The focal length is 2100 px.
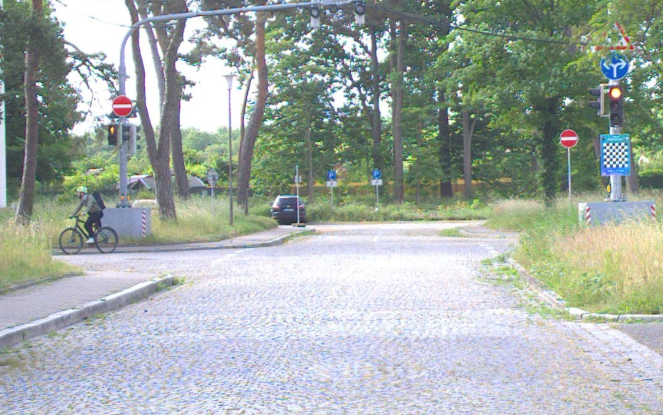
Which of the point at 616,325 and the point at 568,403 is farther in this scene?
the point at 616,325

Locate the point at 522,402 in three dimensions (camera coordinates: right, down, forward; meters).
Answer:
(1.36, 1.38, 14.90)

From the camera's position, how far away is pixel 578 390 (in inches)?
617

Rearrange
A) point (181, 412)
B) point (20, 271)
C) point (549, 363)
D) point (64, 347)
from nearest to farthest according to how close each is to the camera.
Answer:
point (181, 412) < point (549, 363) < point (64, 347) < point (20, 271)

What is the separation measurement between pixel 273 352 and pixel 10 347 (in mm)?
3183

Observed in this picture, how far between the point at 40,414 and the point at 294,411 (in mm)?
1867

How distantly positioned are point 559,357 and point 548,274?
54.5 ft

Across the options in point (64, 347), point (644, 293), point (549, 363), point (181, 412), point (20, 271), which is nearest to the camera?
point (181, 412)

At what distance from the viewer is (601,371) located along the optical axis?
1742 centimetres

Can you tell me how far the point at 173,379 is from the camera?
16.7 metres

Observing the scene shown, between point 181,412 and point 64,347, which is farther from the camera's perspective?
point 64,347

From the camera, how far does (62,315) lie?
24642mm

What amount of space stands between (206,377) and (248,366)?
1.03 m

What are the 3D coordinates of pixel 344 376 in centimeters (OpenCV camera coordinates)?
(10, 132, 1649)

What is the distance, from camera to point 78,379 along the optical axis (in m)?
17.1

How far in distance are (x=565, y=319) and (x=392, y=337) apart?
15.5ft

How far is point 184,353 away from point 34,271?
44.6 feet

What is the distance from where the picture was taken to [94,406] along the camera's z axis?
15.0 m

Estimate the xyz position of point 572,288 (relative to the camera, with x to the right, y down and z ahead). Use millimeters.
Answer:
(3423, 1136, 29757)

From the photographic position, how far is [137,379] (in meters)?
16.9

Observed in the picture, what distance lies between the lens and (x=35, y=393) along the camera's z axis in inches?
645

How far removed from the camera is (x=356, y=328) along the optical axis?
72.4 feet
